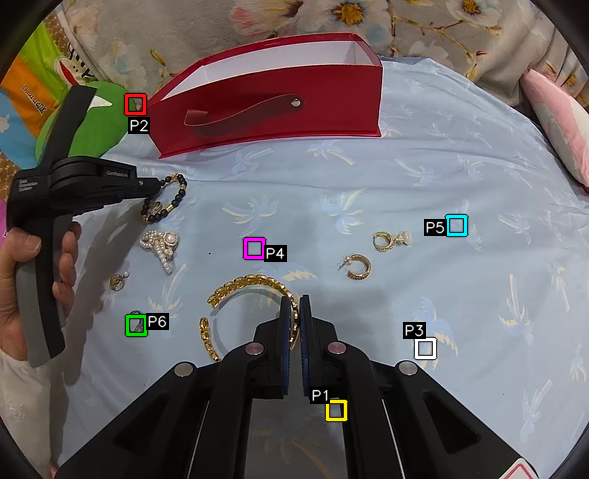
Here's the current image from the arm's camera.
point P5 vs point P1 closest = point P1
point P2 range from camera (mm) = 473
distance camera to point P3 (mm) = 110
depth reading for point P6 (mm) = 139
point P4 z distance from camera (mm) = 166
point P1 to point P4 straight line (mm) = 122
